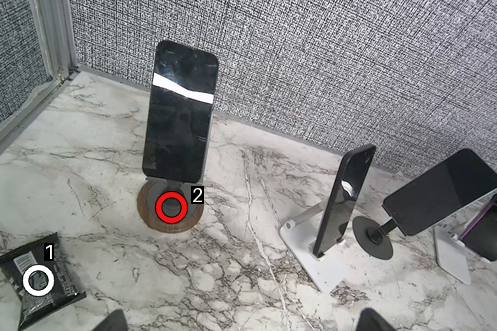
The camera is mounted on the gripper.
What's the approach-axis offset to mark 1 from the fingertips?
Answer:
~0.116 meters
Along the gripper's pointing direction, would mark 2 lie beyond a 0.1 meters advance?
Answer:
Yes
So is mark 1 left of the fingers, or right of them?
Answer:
Left
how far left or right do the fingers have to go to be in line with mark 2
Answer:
Left by 0.095 meters
